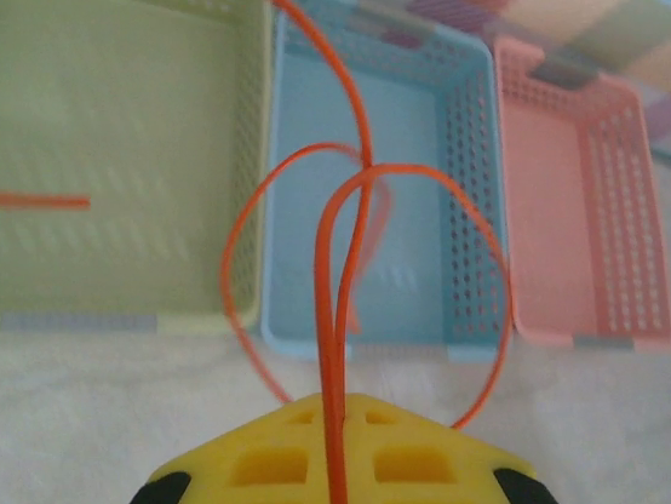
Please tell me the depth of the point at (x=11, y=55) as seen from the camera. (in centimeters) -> Roughly 35.0 cm.
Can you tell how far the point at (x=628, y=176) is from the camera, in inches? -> Somewhere near 20.7 in.
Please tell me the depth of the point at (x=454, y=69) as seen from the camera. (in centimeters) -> Its depth is about 46.6 cm.
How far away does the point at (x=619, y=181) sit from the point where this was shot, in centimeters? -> Close to 53.5 cm.
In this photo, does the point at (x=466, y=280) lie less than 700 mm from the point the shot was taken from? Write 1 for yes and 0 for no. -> 1
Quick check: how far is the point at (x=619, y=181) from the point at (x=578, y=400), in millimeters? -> Roughly 249 mm.
